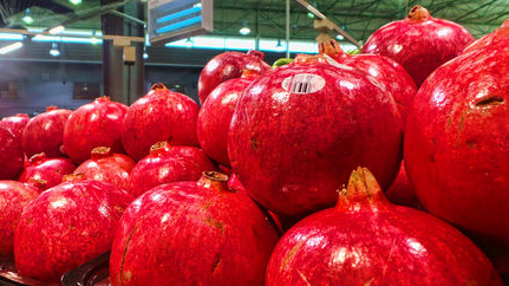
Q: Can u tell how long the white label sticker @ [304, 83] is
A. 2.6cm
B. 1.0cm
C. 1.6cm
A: A
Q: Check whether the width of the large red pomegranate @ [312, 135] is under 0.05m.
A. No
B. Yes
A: A
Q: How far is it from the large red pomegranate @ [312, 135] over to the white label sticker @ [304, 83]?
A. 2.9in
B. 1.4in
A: B
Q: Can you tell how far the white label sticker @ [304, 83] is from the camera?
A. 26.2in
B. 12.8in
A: B
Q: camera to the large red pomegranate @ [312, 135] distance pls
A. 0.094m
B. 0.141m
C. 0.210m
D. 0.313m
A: D
